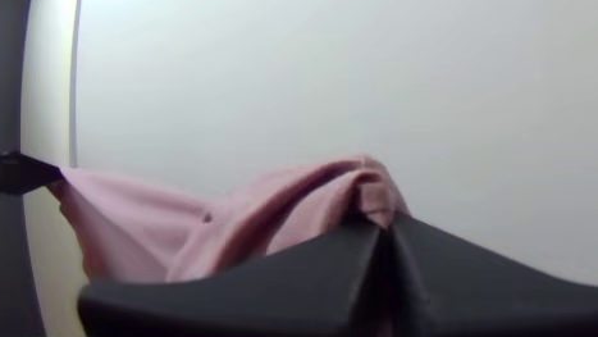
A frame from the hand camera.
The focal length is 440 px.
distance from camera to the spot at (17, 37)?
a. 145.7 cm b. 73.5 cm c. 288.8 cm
a
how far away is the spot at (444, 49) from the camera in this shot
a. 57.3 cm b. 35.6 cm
a
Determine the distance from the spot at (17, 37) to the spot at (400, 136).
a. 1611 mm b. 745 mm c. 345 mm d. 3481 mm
a
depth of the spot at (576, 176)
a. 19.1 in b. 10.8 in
a
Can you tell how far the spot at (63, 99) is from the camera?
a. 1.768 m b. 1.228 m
b
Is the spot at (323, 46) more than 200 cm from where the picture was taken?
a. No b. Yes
a
